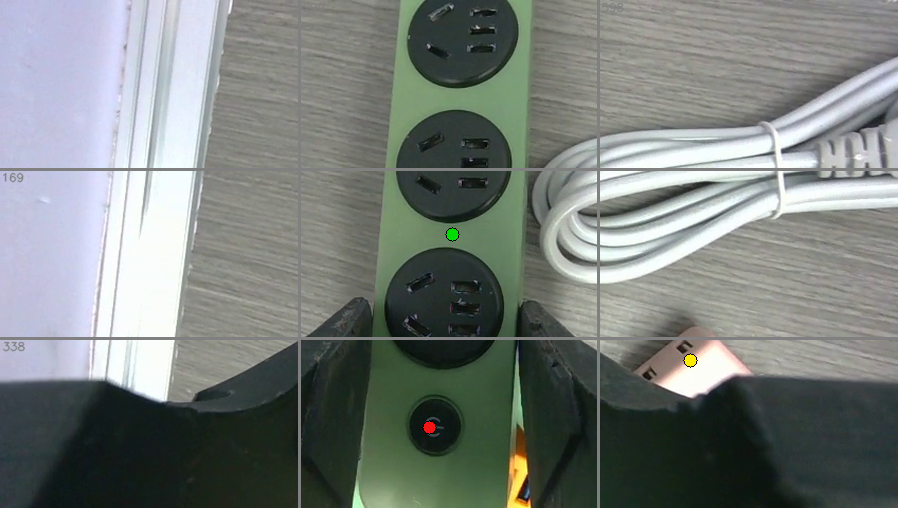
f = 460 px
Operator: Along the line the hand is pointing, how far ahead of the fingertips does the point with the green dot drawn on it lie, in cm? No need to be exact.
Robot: 1 cm
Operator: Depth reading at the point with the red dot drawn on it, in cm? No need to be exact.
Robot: 13 cm
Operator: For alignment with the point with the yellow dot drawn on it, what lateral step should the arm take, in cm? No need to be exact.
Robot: Right: 9 cm
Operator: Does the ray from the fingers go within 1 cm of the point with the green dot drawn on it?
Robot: No
